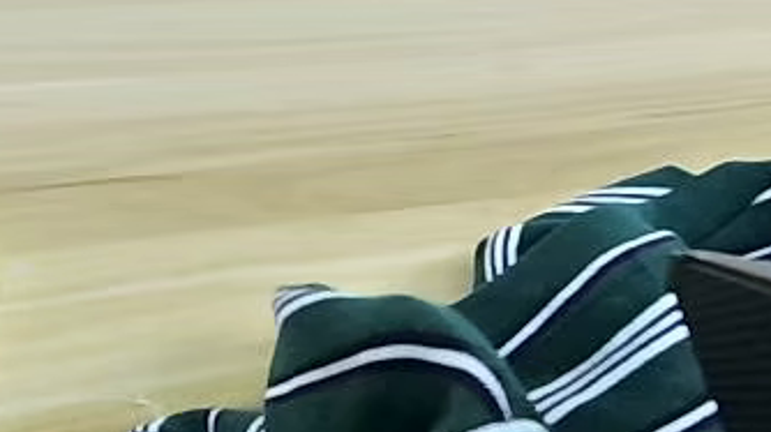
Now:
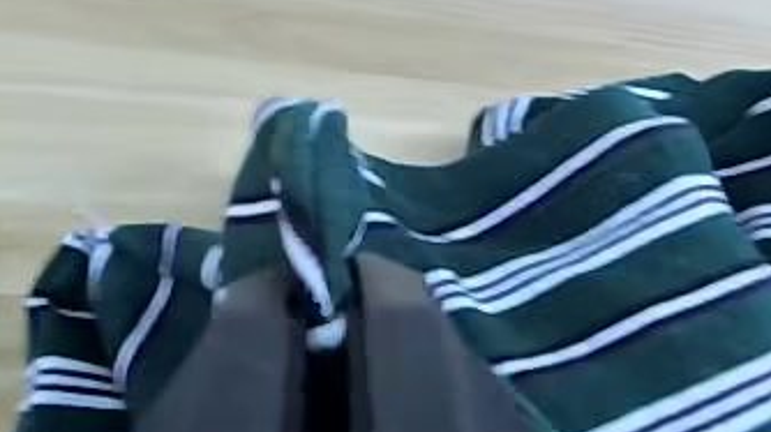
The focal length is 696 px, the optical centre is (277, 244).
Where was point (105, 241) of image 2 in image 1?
out of view
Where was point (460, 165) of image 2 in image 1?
[470, 301]
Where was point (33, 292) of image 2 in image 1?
out of view
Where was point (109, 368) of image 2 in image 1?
out of view
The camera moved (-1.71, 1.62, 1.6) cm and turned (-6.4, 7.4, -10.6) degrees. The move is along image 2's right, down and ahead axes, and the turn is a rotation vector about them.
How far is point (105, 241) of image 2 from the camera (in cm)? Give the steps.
In image 1: out of view, so can't triangulate
Estimated depth ~ 10.9 cm
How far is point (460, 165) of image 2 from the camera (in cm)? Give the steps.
In image 1: (470, 301)
Lens distortion: small
Corrected for the turn = (470, 301) rotated by (6.4, -7.4, 10.6) degrees = (370, 248)
Disparity in x = 370 - 460 = -90 px
Pixels from centre = 370 - 277 = 93 px
Depth = (focal length * move right - pixels from centre * move ahead) / disparity = (696 * (-1.71) - 93 * 1.6) / (-90) = (-1190.16 - 148.8) / (-90) = -1338.96 / (-90) = 14.9 cm
